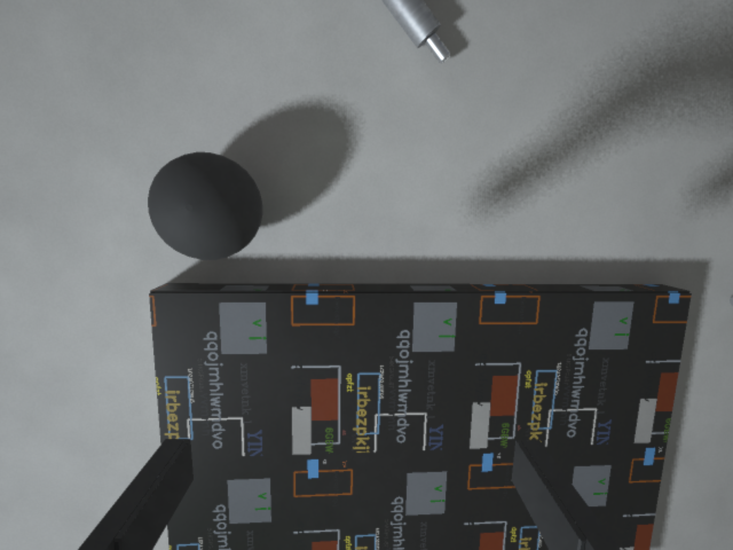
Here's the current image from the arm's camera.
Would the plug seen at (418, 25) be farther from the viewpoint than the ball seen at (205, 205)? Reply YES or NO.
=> YES
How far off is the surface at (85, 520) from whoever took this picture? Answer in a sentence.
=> The distance from the camera to the surface at (85, 520) is 18.7 centimeters.
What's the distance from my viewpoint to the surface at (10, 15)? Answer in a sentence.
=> Relative to the camera, the surface at (10, 15) sits at a depth of 14.9 centimeters.
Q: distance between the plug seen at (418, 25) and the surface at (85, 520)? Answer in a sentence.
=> The actual distance between the plug seen at (418, 25) and the surface at (85, 520) is close to 26.5 centimeters.
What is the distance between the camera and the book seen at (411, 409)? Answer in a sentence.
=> The camera is separated from the book seen at (411, 409) by 17.3 centimeters.
